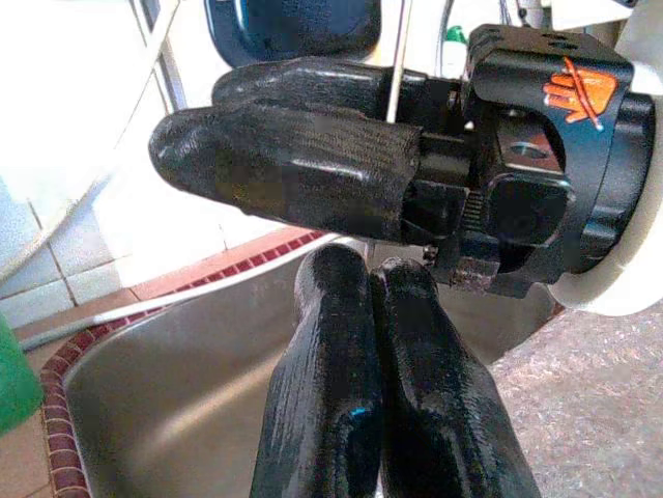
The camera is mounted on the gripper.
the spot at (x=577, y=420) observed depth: 8.3 in
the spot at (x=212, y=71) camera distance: 20.3 in
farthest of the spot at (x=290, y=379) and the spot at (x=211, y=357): the spot at (x=211, y=357)
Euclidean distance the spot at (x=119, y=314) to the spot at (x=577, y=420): 15.9 in
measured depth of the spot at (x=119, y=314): 16.6 in
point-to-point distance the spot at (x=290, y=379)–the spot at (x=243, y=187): 1.8 in
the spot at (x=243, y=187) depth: 3.6 in
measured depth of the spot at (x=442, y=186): 3.3 in
